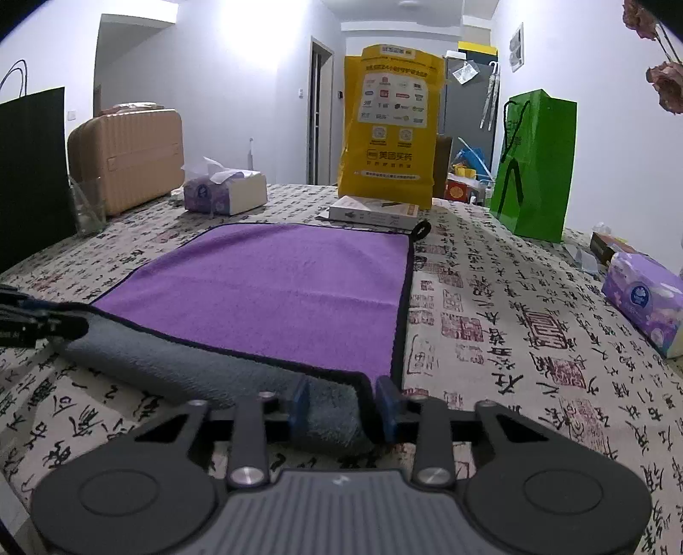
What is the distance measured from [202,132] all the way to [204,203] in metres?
2.91

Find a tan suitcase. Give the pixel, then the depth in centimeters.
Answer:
(128, 158), 52.4 centimeters

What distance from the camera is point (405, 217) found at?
1.453 ft

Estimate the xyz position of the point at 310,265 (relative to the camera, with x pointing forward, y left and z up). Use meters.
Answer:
(0.319, 0.032, 0.042)

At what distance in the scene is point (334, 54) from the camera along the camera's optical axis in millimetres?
3329

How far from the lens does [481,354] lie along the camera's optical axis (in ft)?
0.69

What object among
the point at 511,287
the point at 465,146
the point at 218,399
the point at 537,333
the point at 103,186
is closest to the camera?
the point at 218,399

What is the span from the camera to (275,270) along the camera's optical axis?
1.004ft

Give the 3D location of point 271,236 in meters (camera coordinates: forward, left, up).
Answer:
(0.392, 0.091, 0.091)

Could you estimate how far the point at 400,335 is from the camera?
0.22 meters

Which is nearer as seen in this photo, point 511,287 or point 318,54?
point 511,287

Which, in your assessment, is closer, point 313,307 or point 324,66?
point 313,307

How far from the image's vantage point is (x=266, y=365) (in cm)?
17.9

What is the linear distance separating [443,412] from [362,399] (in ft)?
0.23

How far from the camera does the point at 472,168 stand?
229.6cm

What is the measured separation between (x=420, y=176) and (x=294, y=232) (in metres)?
0.28

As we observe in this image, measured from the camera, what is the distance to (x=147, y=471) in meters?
0.05

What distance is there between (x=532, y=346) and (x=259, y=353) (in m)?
0.21
